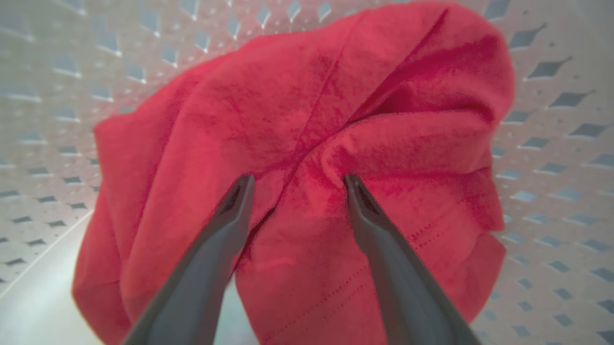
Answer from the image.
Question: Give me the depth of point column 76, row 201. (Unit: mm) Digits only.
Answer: 104

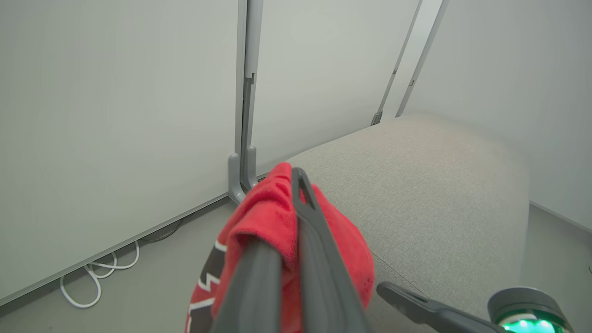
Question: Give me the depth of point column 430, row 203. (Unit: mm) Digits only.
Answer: 491

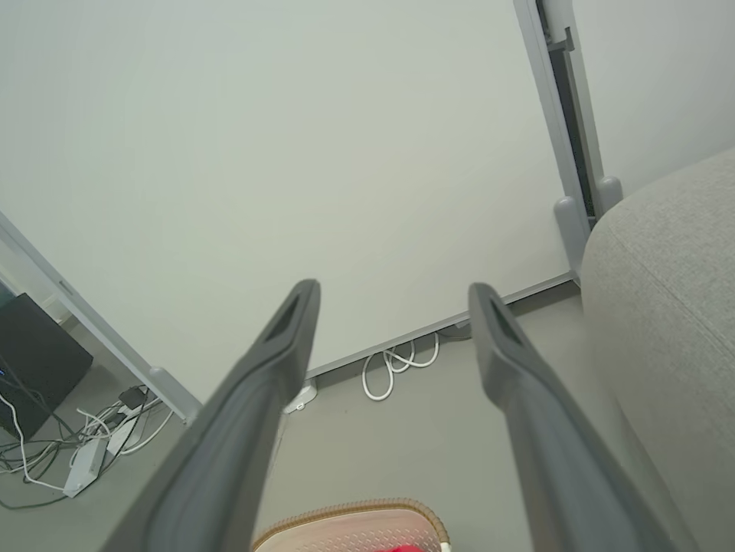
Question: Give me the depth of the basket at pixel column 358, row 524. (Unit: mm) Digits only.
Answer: 478

